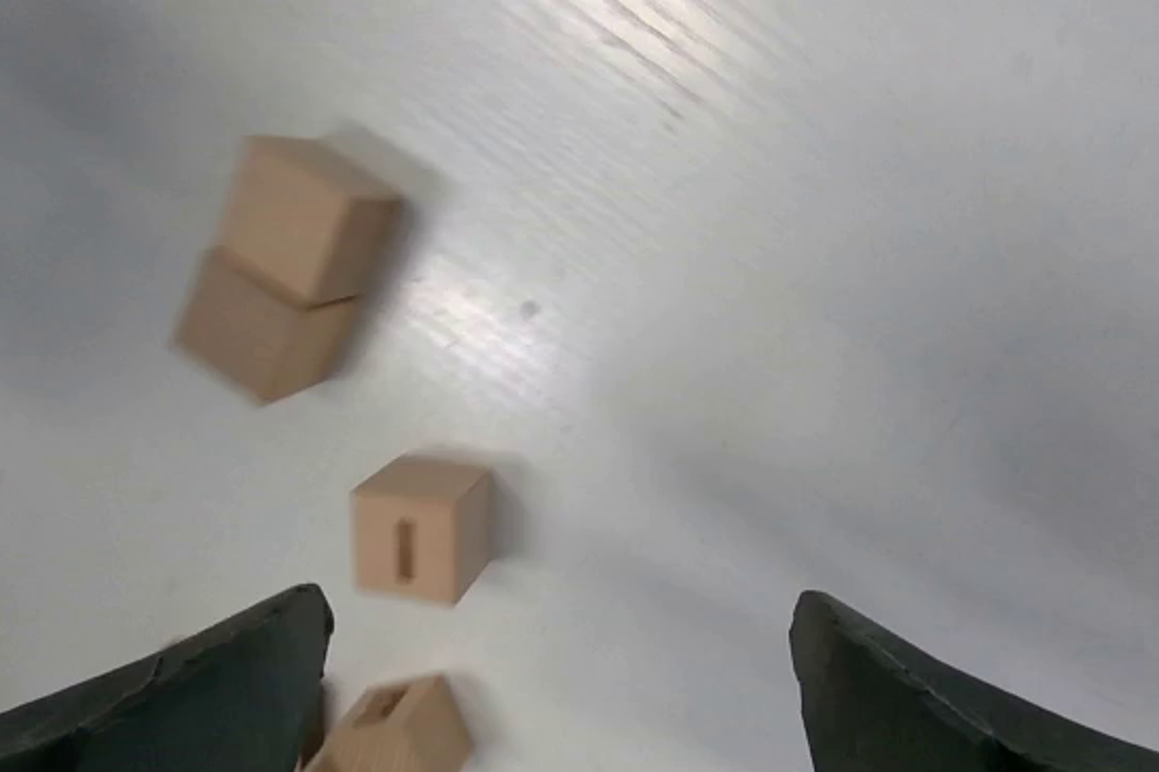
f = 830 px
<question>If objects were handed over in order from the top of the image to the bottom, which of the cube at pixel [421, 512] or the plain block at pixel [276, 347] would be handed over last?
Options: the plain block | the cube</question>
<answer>the cube</answer>
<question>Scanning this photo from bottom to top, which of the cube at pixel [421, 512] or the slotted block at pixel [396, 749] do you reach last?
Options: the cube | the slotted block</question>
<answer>the cube</answer>
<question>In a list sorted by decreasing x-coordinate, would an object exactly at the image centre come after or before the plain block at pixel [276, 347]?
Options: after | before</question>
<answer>before</answer>
